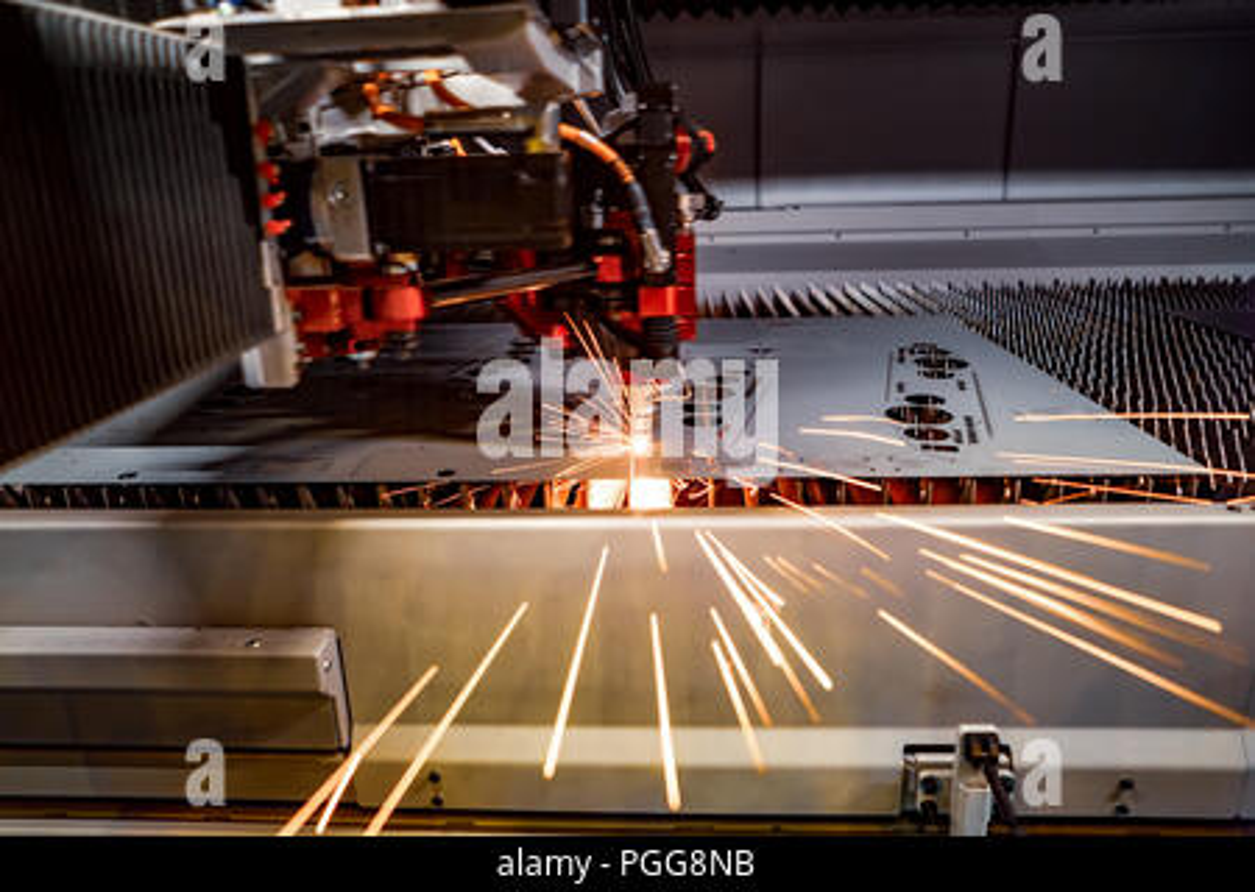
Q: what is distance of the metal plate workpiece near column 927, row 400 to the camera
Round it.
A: 1.6 m
